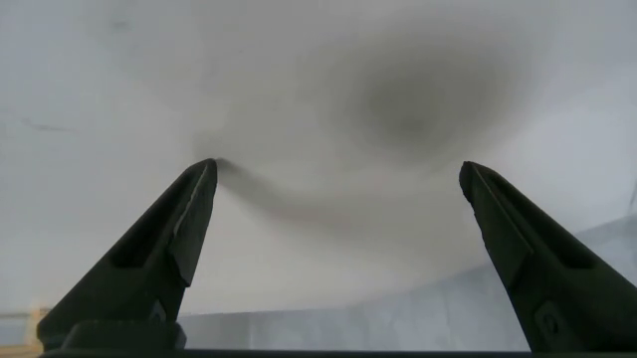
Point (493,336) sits 53 centimeters from the camera.
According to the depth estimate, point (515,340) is 51 centimeters from the camera.
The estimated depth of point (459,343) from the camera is 57 centimeters.
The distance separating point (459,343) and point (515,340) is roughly 9 centimeters.
